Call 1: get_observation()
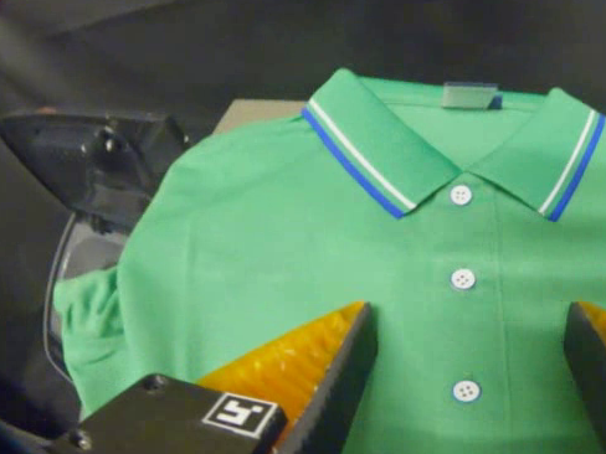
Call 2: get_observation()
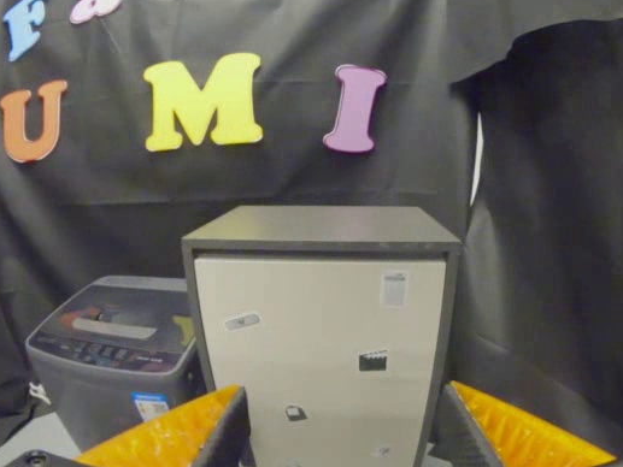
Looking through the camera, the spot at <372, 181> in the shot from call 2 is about 113.4 centimetres away.
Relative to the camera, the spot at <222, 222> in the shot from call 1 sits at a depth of 18.4 centimetres.
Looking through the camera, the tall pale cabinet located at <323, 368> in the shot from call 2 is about 54.6 centimetres away.
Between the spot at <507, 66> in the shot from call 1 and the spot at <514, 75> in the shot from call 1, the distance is 2.2 centimetres.
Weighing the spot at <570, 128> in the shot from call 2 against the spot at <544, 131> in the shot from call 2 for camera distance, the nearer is the spot at <570, 128> in the shot from call 2.
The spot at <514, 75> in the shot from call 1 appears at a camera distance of 49.6 centimetres.
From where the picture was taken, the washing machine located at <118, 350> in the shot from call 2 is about 61.9 centimetres away.
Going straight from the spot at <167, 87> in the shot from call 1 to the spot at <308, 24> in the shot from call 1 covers 35.0 centimetres.
